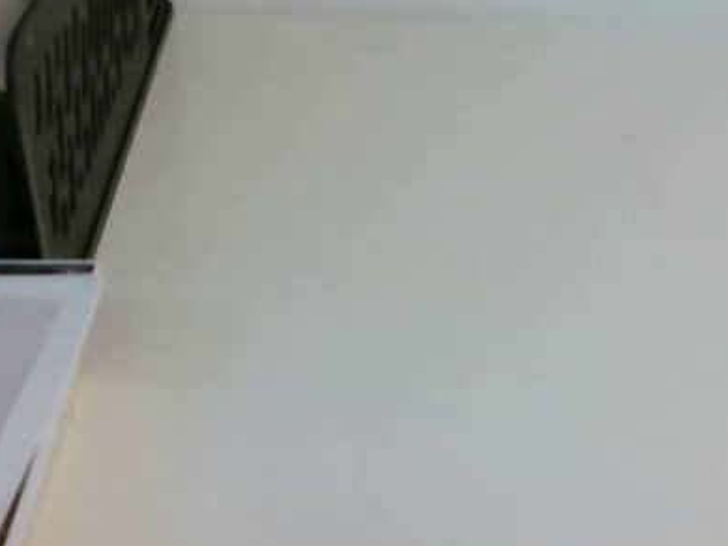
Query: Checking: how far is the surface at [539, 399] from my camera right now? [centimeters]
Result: 37.2 centimeters
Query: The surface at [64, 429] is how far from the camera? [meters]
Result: 0.354 meters
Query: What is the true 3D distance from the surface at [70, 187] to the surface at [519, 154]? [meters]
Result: 0.197 meters
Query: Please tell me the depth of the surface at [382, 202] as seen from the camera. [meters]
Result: 0.464 meters
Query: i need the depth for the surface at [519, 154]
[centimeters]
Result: 49.7 centimeters
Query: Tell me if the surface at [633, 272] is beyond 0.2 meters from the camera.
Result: yes
